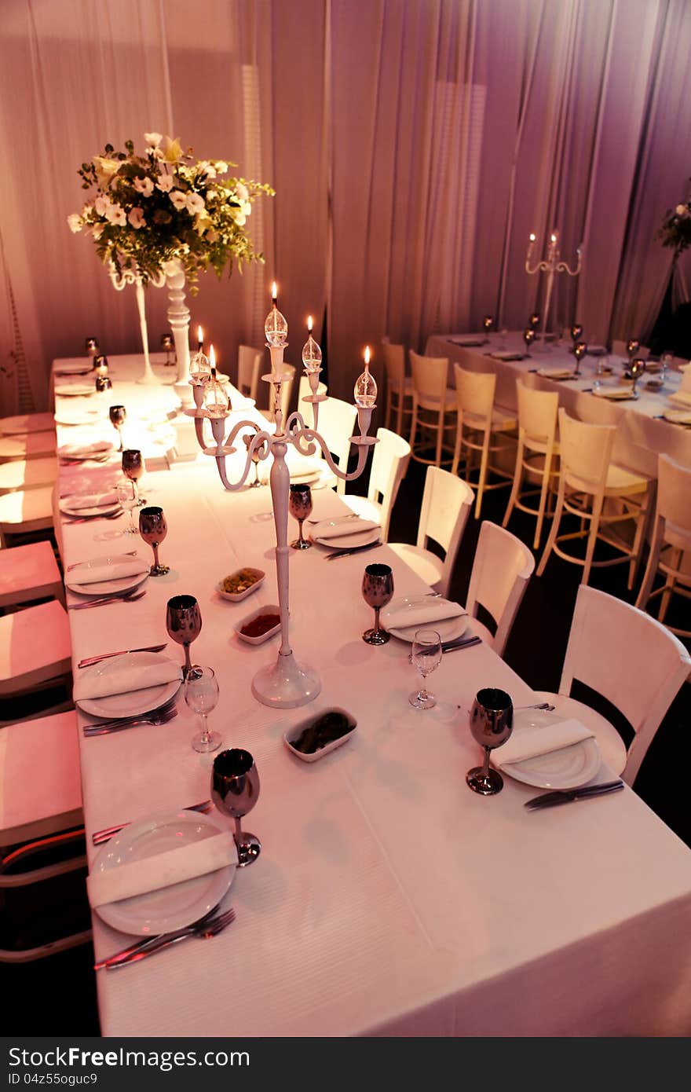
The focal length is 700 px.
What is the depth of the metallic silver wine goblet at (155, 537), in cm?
188.0
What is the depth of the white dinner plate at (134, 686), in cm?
148.4
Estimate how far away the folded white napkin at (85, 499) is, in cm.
242.2
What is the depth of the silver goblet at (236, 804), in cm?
108.0
